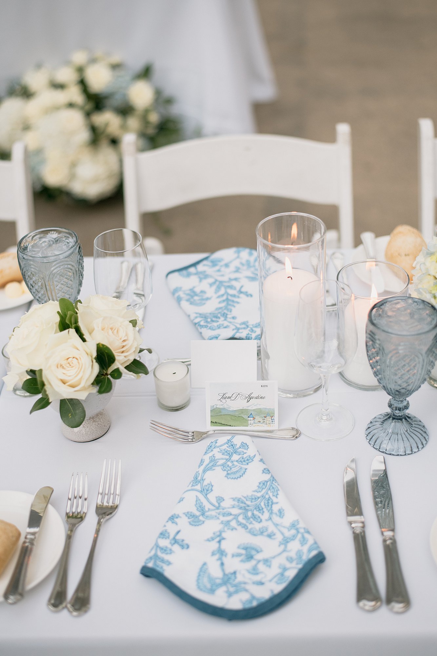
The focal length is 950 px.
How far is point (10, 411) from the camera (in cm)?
128.1
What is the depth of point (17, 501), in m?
1.13
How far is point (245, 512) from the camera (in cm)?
108.7
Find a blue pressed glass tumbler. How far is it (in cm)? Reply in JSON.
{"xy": [52, 263], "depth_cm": 129.2}
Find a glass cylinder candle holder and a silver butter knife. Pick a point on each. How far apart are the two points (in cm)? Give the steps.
Glass cylinder candle holder: pixel (281, 294), depth ≈ 123.7 cm
Silver butter knife: pixel (388, 538), depth ≈ 106.6 cm
Difference in the image plane ≈ 29.8 cm
Depth difference = 123.7 - 106.6 = 17.1 cm
Total distance = √(difference in the image plane² + depth difference²) = √(29.8² + 17.1²) = 34.4 cm
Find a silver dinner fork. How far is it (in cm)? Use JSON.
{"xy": [102, 515], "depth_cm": 111.3}
